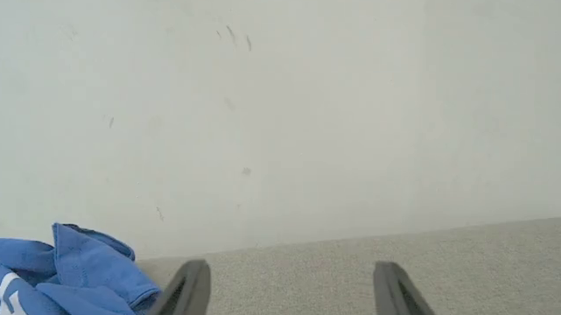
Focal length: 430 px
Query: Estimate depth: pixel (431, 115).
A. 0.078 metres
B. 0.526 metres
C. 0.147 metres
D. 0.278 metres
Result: B
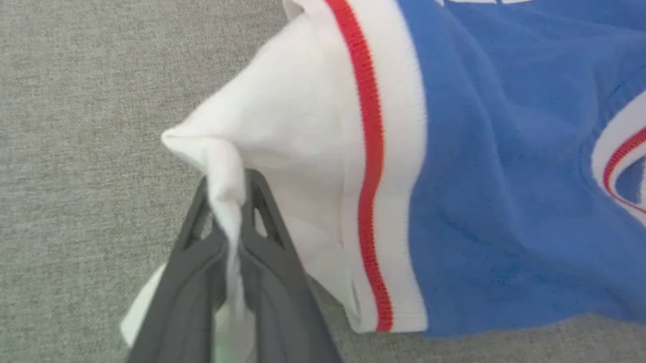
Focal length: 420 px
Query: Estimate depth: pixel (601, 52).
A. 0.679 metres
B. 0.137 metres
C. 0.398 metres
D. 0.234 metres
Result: B
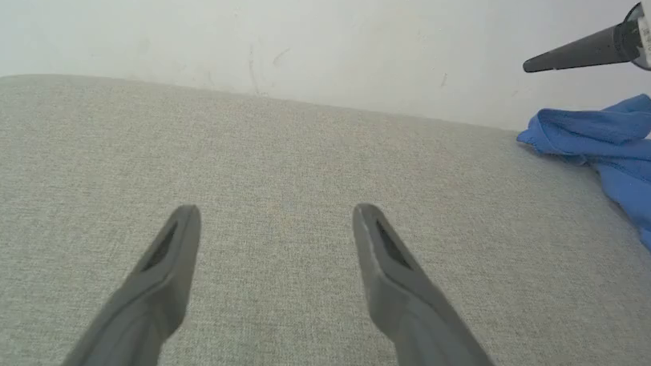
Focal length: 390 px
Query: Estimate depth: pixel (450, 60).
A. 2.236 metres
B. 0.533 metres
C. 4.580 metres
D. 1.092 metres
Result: B
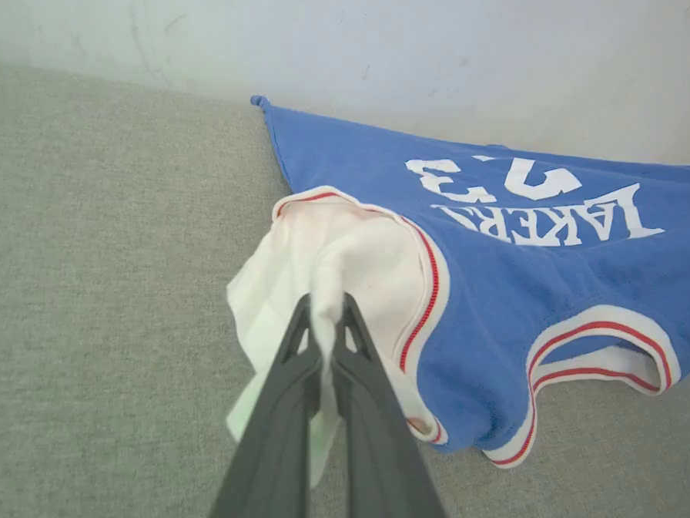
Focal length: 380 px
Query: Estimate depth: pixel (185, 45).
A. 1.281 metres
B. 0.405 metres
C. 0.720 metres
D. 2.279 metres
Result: B
